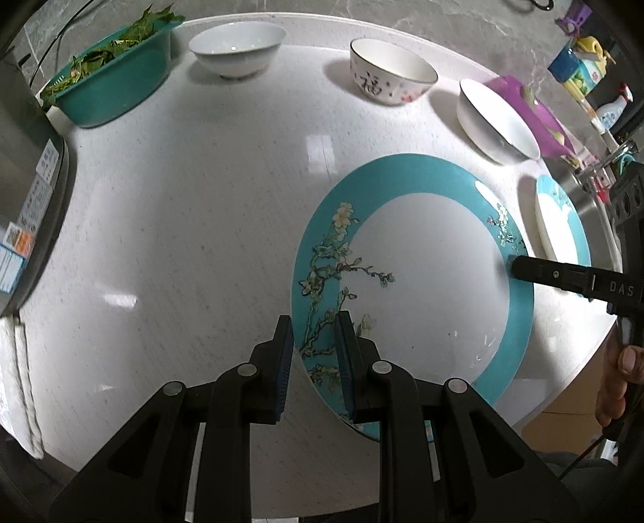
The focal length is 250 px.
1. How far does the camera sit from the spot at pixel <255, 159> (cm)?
17.6
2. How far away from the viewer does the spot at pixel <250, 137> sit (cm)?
18.2
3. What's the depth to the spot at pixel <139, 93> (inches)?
7.2
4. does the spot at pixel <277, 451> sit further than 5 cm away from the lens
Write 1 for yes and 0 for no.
1
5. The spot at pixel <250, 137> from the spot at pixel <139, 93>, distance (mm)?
177
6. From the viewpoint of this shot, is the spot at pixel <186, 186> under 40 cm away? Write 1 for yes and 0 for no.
1
